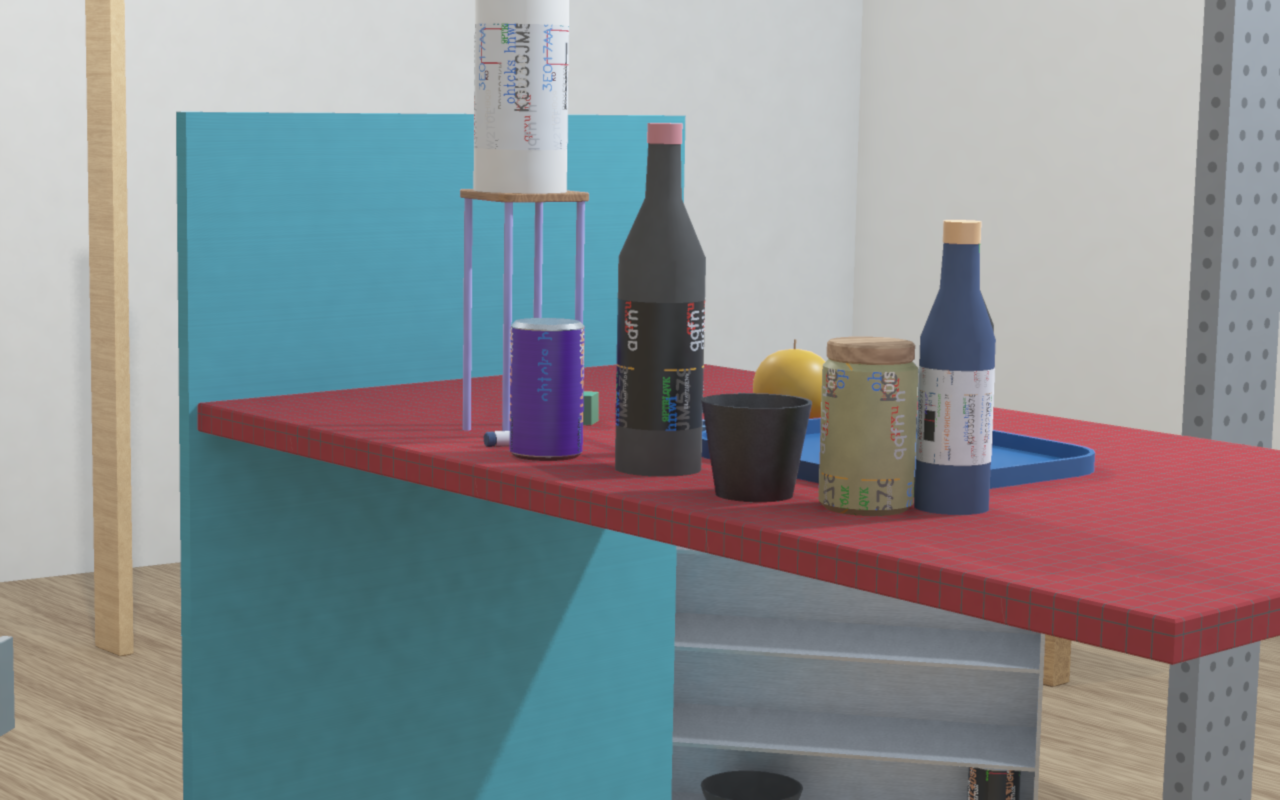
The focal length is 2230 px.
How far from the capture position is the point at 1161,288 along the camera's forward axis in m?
5.690

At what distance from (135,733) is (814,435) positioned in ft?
7.626

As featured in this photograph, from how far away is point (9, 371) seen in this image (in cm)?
526.0

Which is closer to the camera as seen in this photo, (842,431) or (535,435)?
(842,431)

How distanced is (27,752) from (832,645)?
1625 mm

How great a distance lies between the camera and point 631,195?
8.760 ft

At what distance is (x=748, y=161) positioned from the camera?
6415 millimetres

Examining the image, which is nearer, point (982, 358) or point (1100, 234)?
point (982, 358)

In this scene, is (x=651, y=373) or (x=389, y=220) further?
(x=389, y=220)

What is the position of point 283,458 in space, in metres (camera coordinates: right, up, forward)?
(-0.381, -0.063, 2.380)

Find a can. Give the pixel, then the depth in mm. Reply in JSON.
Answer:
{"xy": [546, 389], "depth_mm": 1972}

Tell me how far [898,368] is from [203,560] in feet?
2.962

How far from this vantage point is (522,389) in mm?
1979

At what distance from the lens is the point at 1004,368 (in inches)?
243.42

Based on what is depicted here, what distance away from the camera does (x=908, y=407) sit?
1.750m

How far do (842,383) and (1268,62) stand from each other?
5.970ft

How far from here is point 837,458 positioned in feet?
5.754

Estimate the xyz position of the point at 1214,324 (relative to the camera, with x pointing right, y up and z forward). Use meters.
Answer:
(0.854, 0.112, 3.309)
